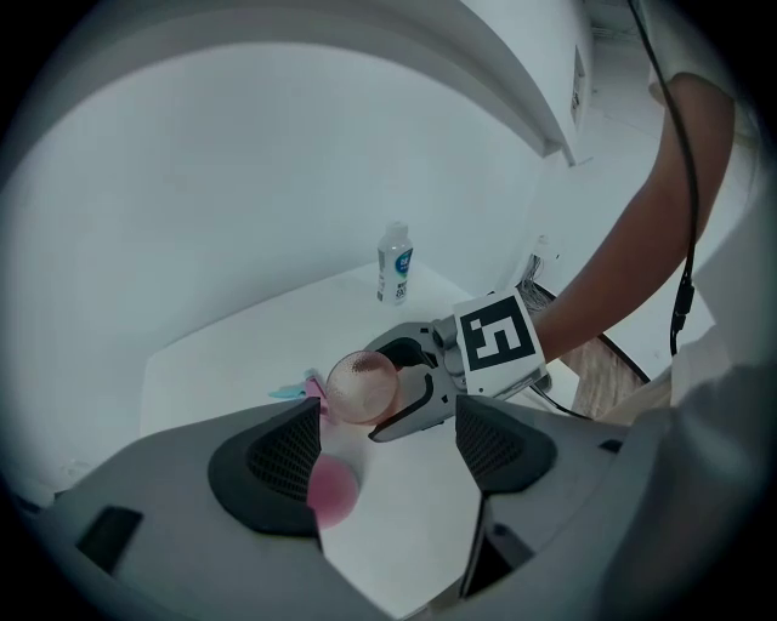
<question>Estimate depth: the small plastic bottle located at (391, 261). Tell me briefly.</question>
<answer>Roughly 13 in.</answer>
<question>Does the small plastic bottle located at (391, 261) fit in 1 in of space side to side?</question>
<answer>No.</answer>
